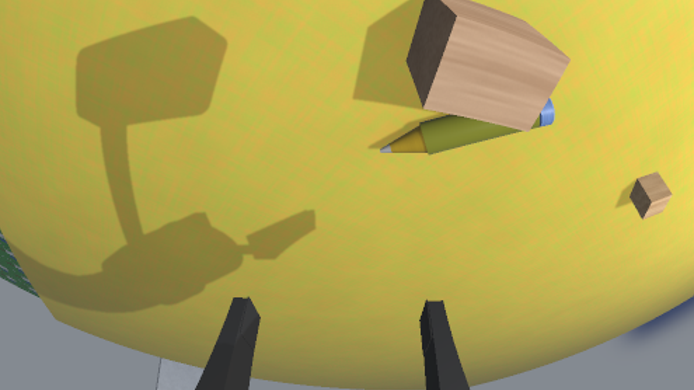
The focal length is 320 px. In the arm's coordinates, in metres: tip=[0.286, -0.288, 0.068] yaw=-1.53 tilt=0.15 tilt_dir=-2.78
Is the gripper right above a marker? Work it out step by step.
Marker: at (457, 132)
Where the gripper would land: (337, 157)
Error right in the image ≈ 0.056 m
Error up in the image ≈ 0.028 m
Image right, in the arm's axes = (cos(yaw), sin(yaw)) = (cos(-1.53), sin(-1.53)) = (0.041, -0.999)
Image up, in the arm's axes = (-sin(yaw), cos(yaw)) = (0.999, 0.041)
Move = error right × image right + error up × image up = 0.056 × (0.041, -0.999) + 0.028 × (0.999, 0.041) = (0.030, -0.055) m
Target = tip + move = (0.286, -0.288) + (0.030, -0.055) = (0.316, -0.343) m
Distance to move = √(0.030² + (-0.055)²) = 0.063 m
Lined up (within 0.02 m)? 0.063 ≥ 0.02, so no
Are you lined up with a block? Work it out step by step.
Block: at (481, 62)
Where the gripper would land: (337, 157)
Error right in the image ≈ 0.049 m
Error up in the image ≈ 0.074 m
Image right, in the arm's axes = (cos(yaw), sin(yaw)) = (cos(-1.53), sin(-1.53)) = (0.041, -0.999)
Image up, in the arm's axes = (-sin(yaw), cos(yaw)) = (0.999, 0.041)
Move = error right × image right + error up × image up = 0.049 × (0.041, -0.999) + 0.074 × (0.999, 0.041) = (0.076, -0.046) m
Target = tip + move = (0.286, -0.288) + (0.076, -0.046) = (0.362, -0.334) m
Distance to move = √(0.076² + (-0.046)²) = 0.089 m
Lined up (within 0.02 m)? 0.089 ≥ 0.02, so no
